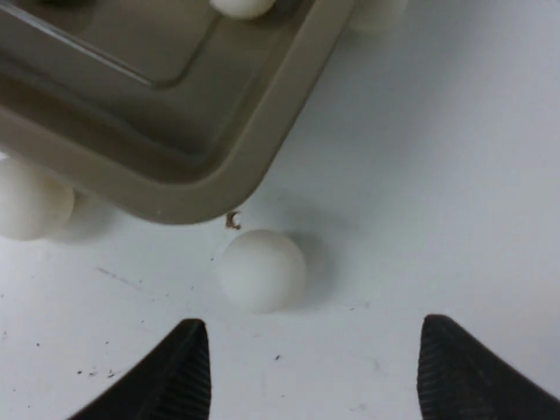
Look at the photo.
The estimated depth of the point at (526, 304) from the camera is 262 mm.
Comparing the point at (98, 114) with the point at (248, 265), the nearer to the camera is the point at (248, 265).
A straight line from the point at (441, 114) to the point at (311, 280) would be 113 mm long.
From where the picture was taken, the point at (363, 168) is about 271 mm away.
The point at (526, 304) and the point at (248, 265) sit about 144 mm from each other.
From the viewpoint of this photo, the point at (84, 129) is 245 mm away.
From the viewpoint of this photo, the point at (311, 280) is 259 mm away.
